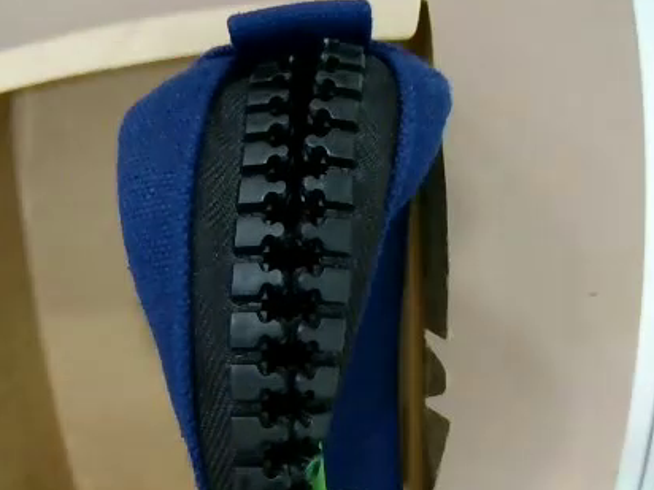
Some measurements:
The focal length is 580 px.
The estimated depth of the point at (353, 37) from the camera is 4 in.
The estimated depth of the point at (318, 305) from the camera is 3 in.
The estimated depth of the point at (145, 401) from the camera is 11 in.
